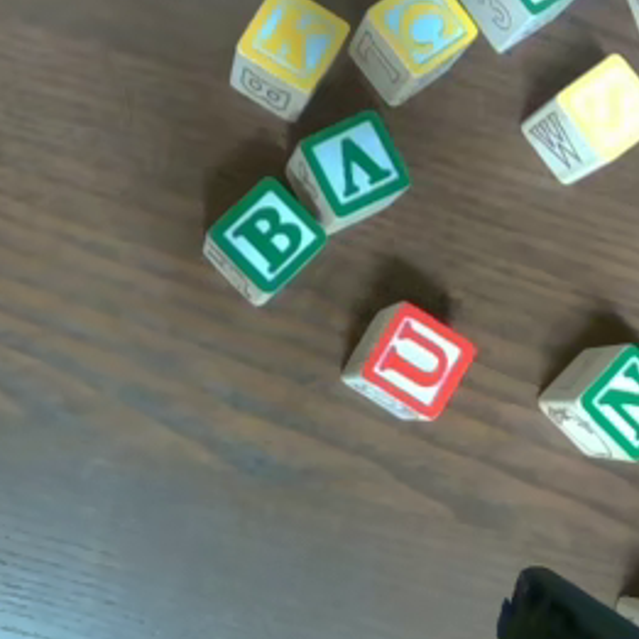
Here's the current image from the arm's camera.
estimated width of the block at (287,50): 30mm
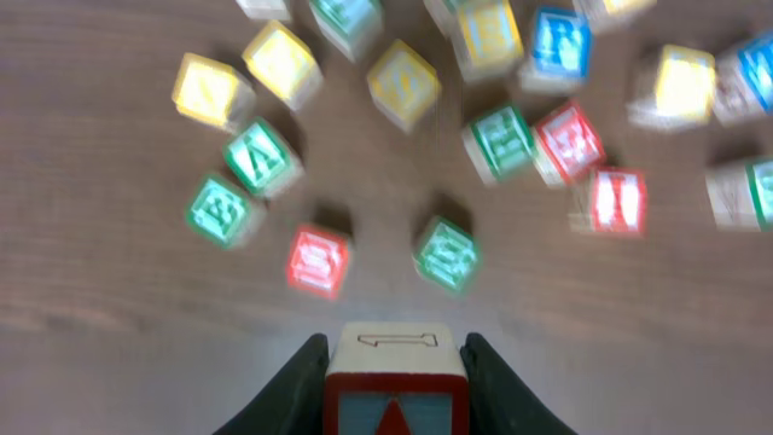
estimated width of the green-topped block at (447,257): 35mm
